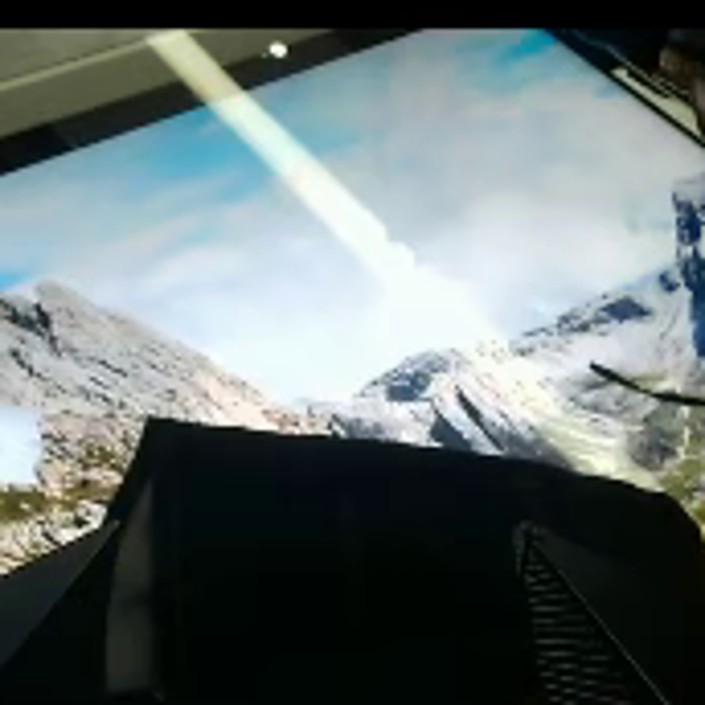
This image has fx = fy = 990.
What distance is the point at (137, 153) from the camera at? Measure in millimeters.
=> 973
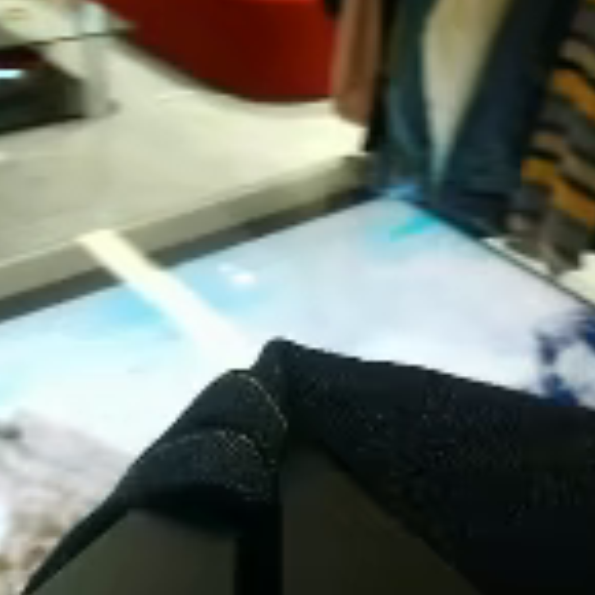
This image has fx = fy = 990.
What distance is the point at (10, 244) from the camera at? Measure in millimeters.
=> 1337
